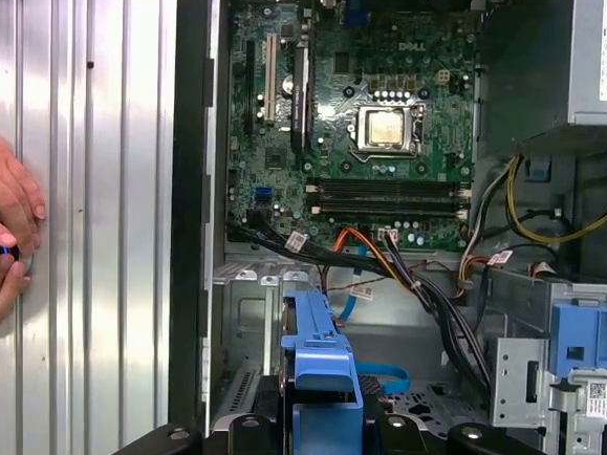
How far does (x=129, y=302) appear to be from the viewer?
1.479 feet

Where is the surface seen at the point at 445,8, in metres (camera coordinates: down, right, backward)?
(-0.194, 0.125, -0.374)

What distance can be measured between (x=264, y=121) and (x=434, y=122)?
0.173 m

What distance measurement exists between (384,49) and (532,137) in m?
0.177

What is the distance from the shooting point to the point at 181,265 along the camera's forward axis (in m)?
0.271

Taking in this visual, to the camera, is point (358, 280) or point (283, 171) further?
point (283, 171)

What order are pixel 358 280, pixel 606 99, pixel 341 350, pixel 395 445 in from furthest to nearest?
pixel 358 280, pixel 606 99, pixel 341 350, pixel 395 445

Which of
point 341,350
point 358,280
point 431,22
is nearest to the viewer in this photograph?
point 341,350

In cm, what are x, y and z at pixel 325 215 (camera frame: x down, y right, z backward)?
(-1.2, 2.2, -42.4)

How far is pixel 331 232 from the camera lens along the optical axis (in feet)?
1.390

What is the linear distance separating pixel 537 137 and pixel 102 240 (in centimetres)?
43.2

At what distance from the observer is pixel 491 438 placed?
10.7cm

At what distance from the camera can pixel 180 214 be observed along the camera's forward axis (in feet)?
0.887

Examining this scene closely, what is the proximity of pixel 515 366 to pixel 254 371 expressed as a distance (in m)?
0.255

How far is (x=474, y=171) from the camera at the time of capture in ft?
1.430

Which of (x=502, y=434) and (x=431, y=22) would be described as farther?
(x=431, y=22)

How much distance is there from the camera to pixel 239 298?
446mm

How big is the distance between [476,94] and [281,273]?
0.940 ft

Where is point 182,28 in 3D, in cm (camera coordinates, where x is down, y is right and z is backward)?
(-13.0, -7.9, -26.9)

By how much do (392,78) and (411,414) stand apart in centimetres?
33.1

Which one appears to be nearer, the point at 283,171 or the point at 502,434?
the point at 502,434

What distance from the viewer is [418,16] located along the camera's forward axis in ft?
1.402

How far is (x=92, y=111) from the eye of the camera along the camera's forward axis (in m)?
0.452
